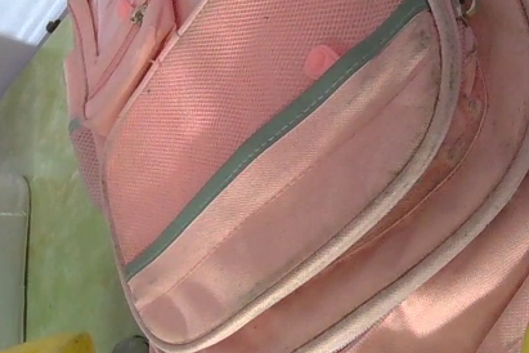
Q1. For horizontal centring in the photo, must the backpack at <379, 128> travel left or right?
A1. Left

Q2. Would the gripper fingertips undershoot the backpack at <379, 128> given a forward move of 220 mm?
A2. Nope

